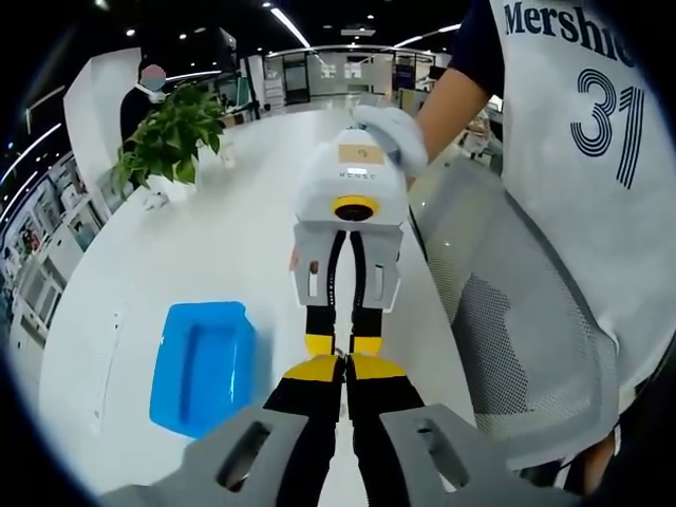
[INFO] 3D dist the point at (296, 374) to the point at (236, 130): 165 centimetres
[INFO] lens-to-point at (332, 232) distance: 17 centimetres
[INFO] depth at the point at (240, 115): 203 centimetres
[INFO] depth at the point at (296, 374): 8 centimetres
